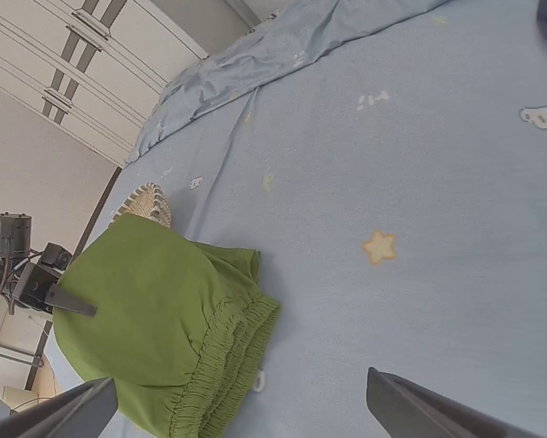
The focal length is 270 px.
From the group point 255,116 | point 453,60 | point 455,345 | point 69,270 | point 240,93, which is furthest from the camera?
point 240,93

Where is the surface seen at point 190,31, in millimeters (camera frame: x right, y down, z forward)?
(-363, -897, 1113)

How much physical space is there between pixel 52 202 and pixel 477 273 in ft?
11.304

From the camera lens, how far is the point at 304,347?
260mm

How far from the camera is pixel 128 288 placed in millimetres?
295

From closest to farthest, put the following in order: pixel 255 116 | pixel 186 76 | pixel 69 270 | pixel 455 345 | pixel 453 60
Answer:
1. pixel 455 345
2. pixel 69 270
3. pixel 453 60
4. pixel 255 116
5. pixel 186 76

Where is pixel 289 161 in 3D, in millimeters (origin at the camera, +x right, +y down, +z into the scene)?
(26, -92, 436)

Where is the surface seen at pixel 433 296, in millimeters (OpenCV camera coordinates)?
(142, 64, 216)

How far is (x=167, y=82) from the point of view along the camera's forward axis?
4.532 ft

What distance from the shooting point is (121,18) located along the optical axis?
1.029 m

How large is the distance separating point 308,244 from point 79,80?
1.915 m

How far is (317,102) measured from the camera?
1.552 ft

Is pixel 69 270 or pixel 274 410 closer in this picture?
pixel 274 410

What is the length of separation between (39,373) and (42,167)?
2468 millimetres

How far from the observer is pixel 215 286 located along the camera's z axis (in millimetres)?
290

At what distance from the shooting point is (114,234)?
329 millimetres

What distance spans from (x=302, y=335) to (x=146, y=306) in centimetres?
18.3

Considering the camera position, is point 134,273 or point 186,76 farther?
point 186,76

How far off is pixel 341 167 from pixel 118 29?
142.4 centimetres

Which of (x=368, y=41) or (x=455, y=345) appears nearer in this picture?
(x=455, y=345)

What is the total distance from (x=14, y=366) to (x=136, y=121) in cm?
306.7

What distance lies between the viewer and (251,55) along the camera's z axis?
2.191 ft

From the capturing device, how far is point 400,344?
0.211m
